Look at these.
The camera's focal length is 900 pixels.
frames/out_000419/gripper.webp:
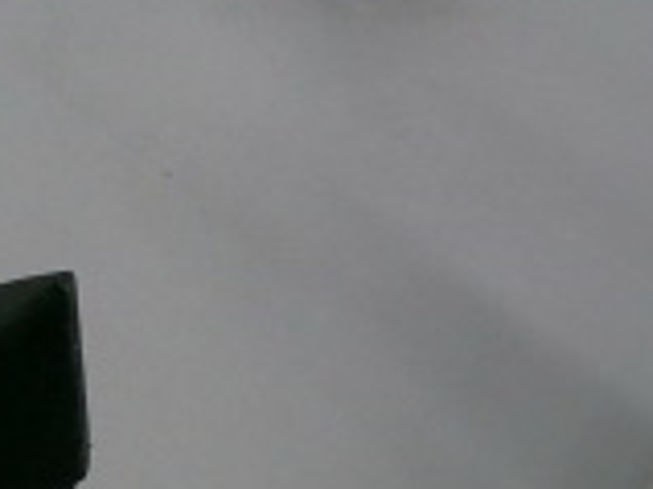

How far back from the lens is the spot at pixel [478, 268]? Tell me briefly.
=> Roughly 20.9 cm from the viewpoint.
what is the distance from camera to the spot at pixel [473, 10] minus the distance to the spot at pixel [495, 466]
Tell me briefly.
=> 4.7 cm behind.
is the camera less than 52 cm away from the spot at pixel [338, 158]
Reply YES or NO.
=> YES
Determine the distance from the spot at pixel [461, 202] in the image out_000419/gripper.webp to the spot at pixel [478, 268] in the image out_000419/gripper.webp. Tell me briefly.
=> My estimate is 1.8 cm.
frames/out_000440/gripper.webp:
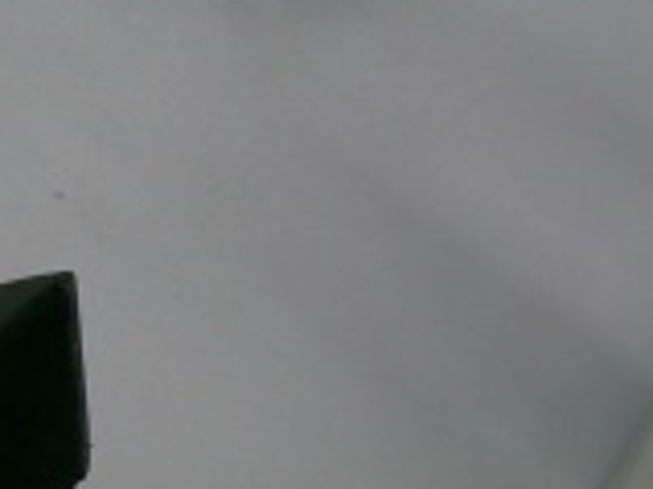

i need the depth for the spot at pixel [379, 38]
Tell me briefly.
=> About 22.0 cm from the camera.
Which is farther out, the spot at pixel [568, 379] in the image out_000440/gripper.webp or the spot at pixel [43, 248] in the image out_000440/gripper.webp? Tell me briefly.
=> That's the spot at pixel [43, 248] in the image out_000440/gripper.webp.
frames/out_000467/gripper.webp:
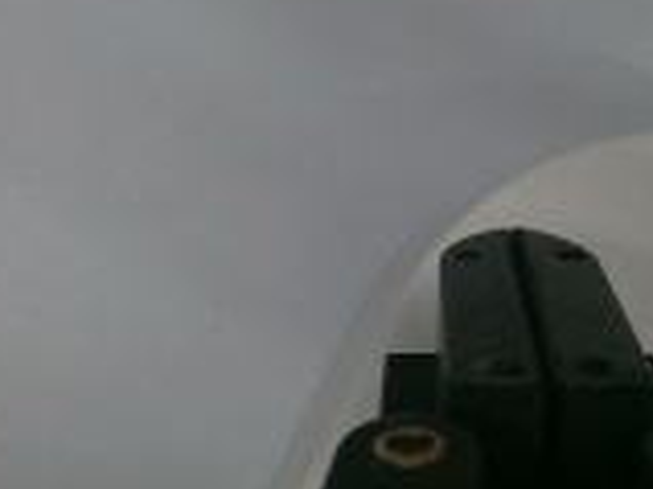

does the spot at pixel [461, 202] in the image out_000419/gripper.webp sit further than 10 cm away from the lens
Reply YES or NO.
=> YES
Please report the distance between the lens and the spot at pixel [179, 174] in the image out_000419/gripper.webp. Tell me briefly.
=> I'd say 24.0 cm.
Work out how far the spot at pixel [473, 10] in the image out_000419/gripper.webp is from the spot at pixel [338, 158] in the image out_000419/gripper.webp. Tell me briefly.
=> Close to 5.5 cm.
